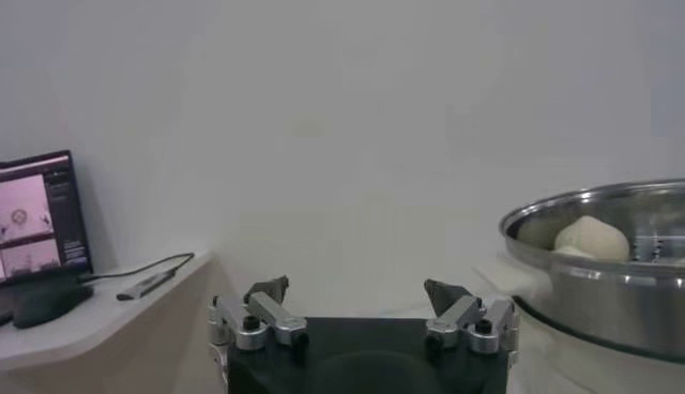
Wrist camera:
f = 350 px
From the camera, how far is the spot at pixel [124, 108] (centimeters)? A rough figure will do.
68 centimeters
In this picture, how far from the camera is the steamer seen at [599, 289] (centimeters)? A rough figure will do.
27 centimeters
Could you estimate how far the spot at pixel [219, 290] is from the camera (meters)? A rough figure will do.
0.71 meters
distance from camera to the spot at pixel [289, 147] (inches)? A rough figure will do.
27 inches
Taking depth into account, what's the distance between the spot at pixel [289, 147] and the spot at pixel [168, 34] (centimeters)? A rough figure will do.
31 centimeters
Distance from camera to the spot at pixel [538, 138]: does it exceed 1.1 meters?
No
